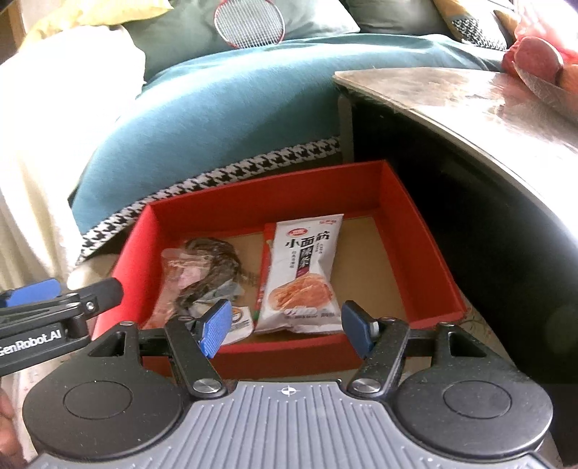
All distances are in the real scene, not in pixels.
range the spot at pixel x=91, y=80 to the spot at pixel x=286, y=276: 43.2 cm
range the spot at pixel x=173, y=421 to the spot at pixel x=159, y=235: 30.1 cm
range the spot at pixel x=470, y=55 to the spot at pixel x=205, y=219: 60.3 cm
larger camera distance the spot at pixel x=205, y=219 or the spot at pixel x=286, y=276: the spot at pixel x=205, y=219
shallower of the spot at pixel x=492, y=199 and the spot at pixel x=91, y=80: the spot at pixel x=492, y=199
